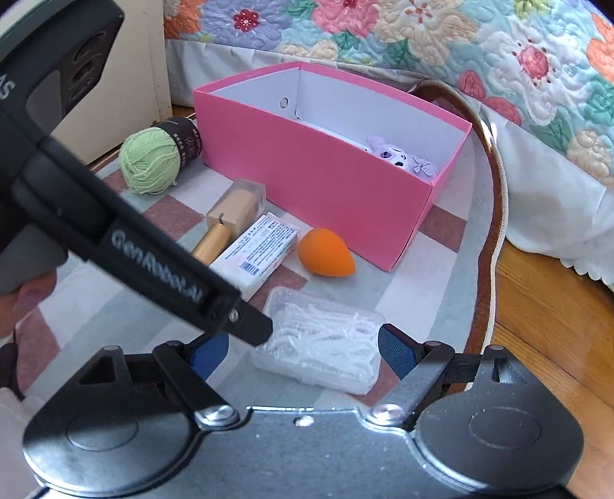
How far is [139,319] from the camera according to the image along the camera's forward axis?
21.3 cm

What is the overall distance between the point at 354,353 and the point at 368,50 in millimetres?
433

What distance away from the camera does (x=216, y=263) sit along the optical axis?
0.232 m

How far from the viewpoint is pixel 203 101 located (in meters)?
0.270

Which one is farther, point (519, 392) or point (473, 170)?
point (473, 170)

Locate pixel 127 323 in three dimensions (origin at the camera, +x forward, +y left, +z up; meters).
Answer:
(0.209, 0.151, -0.051)

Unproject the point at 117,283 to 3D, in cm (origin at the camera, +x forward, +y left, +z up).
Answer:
(23.1, 17.7, -1.8)

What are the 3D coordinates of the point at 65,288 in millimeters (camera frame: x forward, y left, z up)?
(218, 245, -25)

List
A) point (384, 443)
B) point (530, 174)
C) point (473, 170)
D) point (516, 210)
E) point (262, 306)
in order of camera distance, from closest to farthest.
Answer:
point (384, 443) → point (262, 306) → point (530, 174) → point (516, 210) → point (473, 170)

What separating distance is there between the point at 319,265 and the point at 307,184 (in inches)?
3.07

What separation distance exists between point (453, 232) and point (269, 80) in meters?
0.330

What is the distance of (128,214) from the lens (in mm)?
66

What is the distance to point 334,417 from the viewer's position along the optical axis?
0.057 m

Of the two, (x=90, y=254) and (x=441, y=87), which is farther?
(x=441, y=87)

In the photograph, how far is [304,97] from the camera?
0.414 m

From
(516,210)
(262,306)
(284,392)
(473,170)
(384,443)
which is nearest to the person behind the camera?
(384,443)

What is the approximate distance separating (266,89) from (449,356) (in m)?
0.412

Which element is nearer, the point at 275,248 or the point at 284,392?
the point at 284,392

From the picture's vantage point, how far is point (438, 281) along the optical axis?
10.69 inches

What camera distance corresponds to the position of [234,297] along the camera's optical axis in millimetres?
99

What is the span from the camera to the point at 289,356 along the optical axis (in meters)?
0.186

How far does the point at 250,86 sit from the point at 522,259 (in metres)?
0.447

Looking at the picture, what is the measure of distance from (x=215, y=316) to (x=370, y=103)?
379mm
